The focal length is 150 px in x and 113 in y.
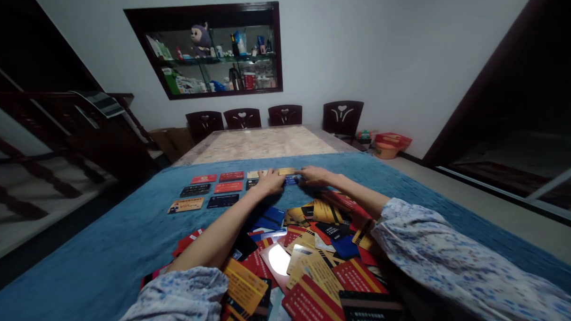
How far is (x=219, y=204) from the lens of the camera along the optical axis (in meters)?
0.41

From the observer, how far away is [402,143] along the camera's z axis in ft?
6.73

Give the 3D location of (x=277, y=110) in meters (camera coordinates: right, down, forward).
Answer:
(-0.101, -0.786, 1.755)

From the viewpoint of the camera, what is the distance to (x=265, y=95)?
1.75 m

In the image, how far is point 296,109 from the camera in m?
1.80

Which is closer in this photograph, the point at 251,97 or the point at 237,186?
the point at 237,186

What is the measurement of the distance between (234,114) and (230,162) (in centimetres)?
130.1

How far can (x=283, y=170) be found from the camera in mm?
562

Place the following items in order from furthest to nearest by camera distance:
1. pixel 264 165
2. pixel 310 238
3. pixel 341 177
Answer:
pixel 264 165, pixel 341 177, pixel 310 238

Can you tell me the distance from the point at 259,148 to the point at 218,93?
1.40m

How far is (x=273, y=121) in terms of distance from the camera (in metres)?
1.78

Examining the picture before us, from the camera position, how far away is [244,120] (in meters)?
1.72

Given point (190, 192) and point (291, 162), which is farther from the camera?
point (291, 162)

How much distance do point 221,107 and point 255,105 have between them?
16.06 inches

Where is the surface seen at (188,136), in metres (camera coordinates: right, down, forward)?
(-1.326, -0.446, 1.908)

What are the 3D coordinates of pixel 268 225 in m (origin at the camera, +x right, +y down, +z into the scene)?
(-0.039, 0.195, 0.335)

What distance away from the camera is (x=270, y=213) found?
0.37 m

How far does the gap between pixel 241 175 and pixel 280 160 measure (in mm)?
201

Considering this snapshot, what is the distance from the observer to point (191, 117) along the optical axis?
1.73 meters

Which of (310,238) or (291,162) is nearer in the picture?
(310,238)

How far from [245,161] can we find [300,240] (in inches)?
18.67

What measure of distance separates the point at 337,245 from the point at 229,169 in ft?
1.54

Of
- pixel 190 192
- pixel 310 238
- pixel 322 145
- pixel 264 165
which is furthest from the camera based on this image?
pixel 322 145
